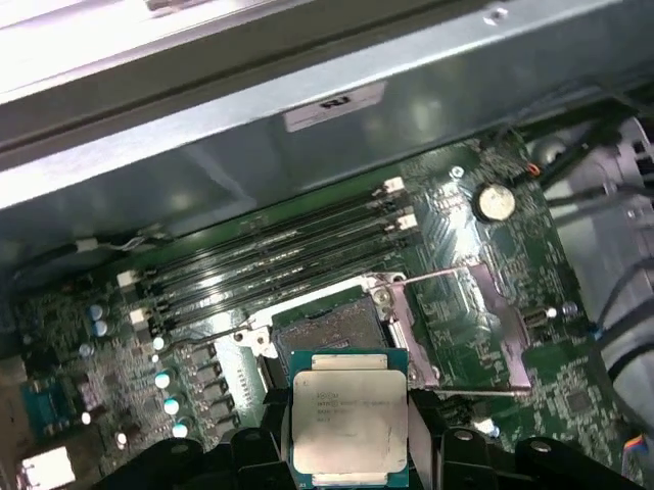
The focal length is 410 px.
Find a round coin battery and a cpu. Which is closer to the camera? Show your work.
Round coin battery: pixel (496, 200), depth ≈ 22.5 cm
Cpu: pixel (349, 419), depth ≈ 15.0 cm
Depths: 15.0 < 22.5
Closer to the camera: cpu
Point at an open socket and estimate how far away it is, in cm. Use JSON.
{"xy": [327, 327], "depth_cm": 22.4}
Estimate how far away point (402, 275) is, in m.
0.23
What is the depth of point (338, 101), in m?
0.12
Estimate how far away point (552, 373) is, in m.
0.23
